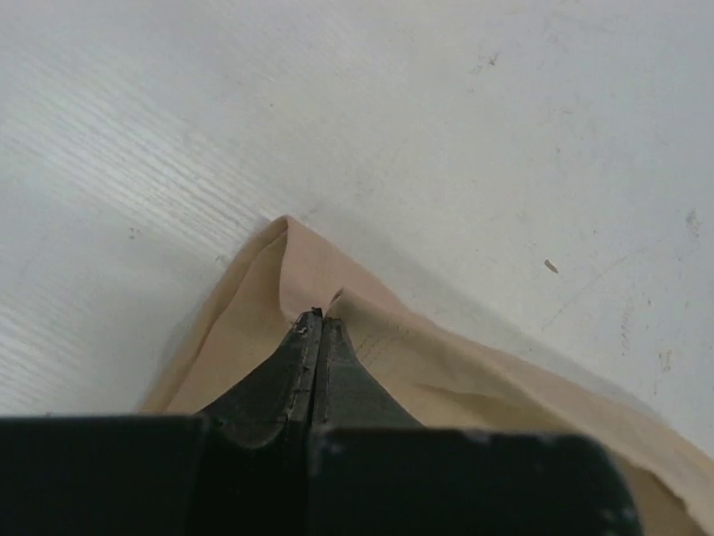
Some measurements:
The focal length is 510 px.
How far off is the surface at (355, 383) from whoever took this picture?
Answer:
9.3 centimeters
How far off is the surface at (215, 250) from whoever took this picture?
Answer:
23.4 centimeters
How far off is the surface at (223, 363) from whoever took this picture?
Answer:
23.3 centimeters
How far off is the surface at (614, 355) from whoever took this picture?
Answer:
34.0 centimeters
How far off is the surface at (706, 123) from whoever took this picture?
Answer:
36.1 centimeters
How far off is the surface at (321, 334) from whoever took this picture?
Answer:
12.5 centimeters
